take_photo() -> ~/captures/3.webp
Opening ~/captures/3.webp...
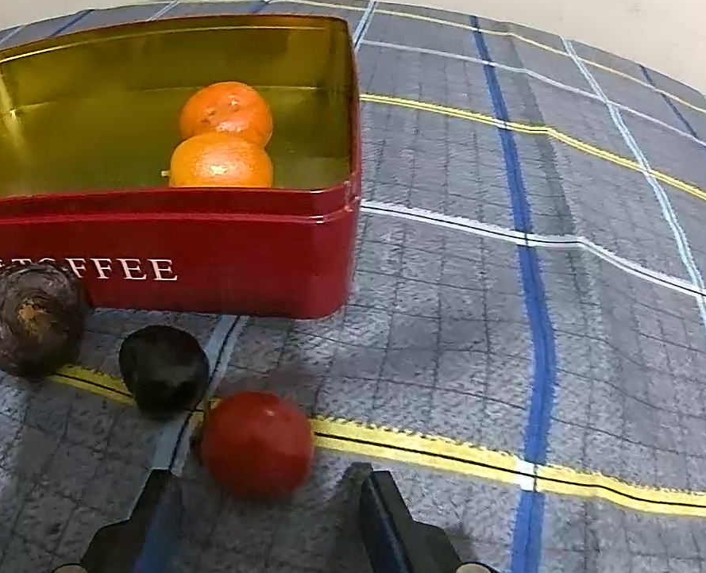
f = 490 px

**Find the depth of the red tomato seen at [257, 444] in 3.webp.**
About 108 mm

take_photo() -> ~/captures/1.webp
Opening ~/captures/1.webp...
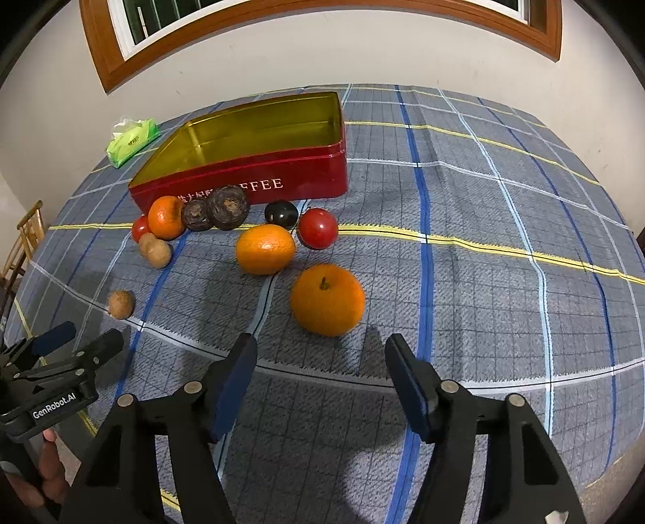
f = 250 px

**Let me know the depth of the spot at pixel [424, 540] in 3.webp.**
About 84 mm

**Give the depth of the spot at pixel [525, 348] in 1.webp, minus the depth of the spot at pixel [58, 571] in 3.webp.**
59 mm

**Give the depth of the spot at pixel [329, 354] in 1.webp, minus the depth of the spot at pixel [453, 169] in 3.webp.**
-97 mm

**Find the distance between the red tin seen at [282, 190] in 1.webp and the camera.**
About 207 mm

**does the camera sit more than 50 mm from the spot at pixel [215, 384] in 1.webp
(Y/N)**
Y

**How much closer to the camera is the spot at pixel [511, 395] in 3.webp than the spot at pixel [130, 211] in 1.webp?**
112 mm

